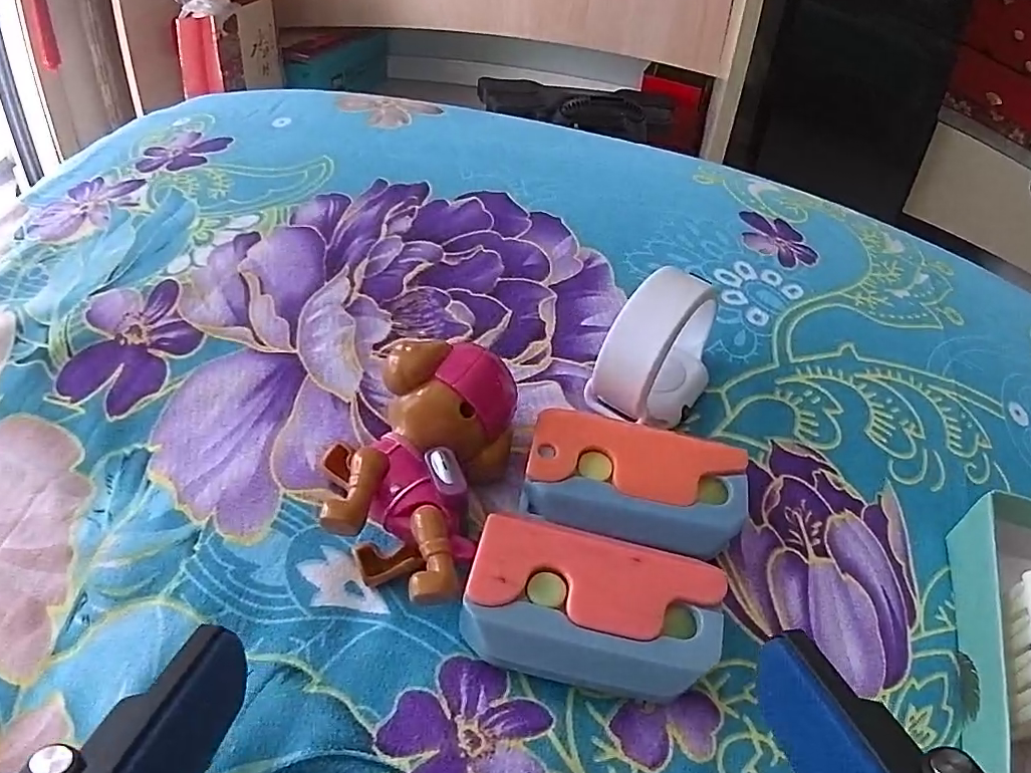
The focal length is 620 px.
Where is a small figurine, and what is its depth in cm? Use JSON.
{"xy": [448, 415], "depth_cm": 17.6}
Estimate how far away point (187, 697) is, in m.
0.085
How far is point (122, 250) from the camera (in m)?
0.265
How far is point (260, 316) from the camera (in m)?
0.238
